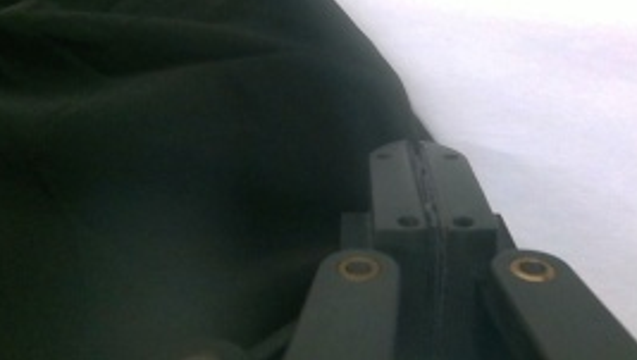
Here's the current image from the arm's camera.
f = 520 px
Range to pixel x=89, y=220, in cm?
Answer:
14.3 cm from the camera.
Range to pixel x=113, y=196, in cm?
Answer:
14.5 cm from the camera.
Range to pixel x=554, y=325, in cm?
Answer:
5.8 cm from the camera.
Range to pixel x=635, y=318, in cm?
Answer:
11.4 cm from the camera.
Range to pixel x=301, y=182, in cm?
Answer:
14.0 cm from the camera.
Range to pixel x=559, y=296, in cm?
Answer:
6.3 cm from the camera.
